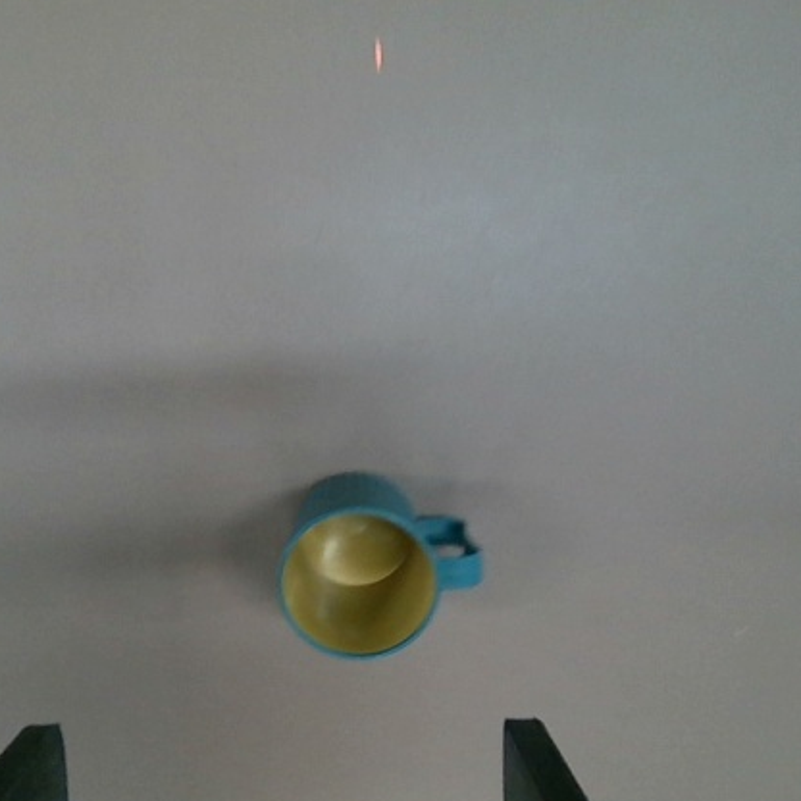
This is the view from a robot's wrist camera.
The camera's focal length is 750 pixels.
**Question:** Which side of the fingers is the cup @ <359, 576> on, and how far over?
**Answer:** Looks like 0.029 meters right.

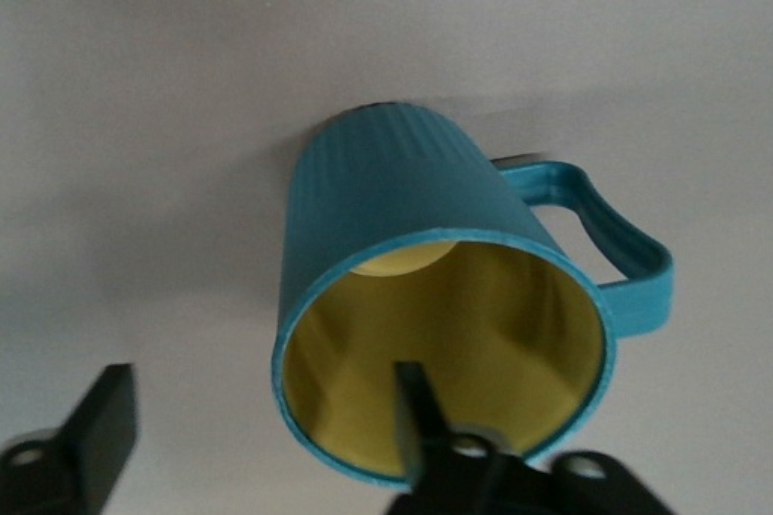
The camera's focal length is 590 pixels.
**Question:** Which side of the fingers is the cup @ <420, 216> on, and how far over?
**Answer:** Looks like 0.038 meters right.

